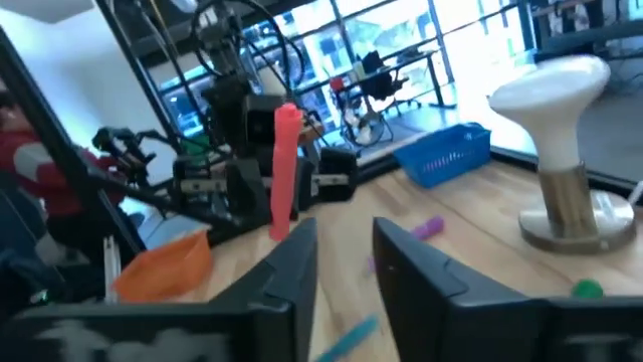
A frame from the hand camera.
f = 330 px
With only the camera's flash as light, would the orange marker near 288,115 receive less flash light than the green-capped marker near 588,290?
No.
From the camera's angle, does the green-capped marker near 588,290 head right if it's pushed away from the orange marker near 288,115?
Yes.
Rotate this picture by 180°. Which side is the orange marker near 288,115 on relative to the green-capped marker near 588,290, right or left?
Right.
